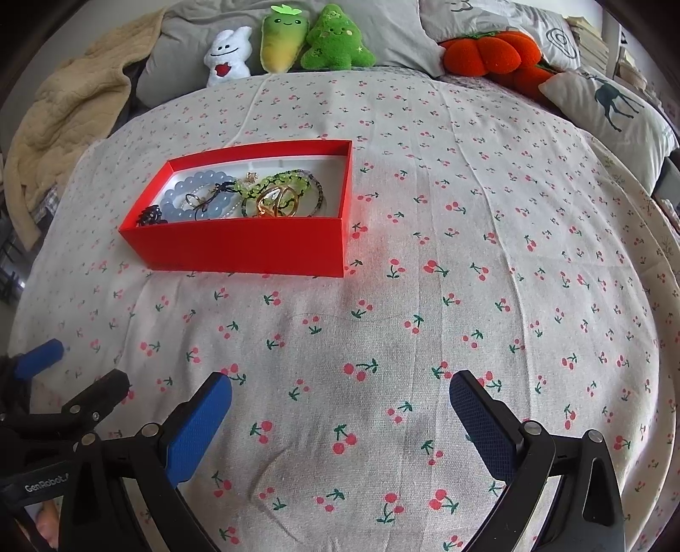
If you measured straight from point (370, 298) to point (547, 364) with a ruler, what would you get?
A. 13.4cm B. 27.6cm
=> A
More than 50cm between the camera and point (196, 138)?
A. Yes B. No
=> B
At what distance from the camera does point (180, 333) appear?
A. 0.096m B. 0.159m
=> B
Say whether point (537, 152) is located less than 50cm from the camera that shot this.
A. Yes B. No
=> A
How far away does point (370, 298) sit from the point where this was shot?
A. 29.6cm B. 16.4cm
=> B
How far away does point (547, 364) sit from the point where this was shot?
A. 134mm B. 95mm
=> A
